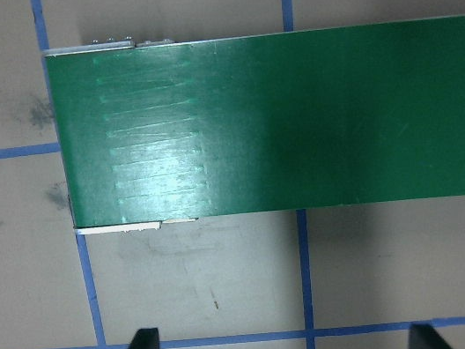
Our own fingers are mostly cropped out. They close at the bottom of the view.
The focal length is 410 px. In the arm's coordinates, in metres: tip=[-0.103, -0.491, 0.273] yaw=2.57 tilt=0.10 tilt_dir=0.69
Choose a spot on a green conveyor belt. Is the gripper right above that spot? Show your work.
Green conveyor belt: at (402, 110)
Going straight down, the gripper lands at: (270, 205)
Offset right in the image ≈ 0.114 m
Offset up in the image ≈ 0.084 m
Image right, in the arm's axes = (cos(yaw), sin(yaw)) = (cos(2.57), sin(2.57)) = (-0.841, 0.541)
Image up, in the arm's axes = (-sin(yaw), cos(yaw)) = (-0.541, -0.841)
Move = offset right × image right + offset up × image up = 0.114 × (-0.841, 0.541) + 0.084 × (-0.541, -0.841) = (-0.141, -0.009) m
Goal = tip + move = (-0.103, -0.491) + (-0.141, -0.009) = (-0.244, -0.500) m
Distance to move = √((-0.141)² + (-0.009)²) = 0.141 m
Lined up (within 0.02 m)? 0.141 ≥ 0.02, so no
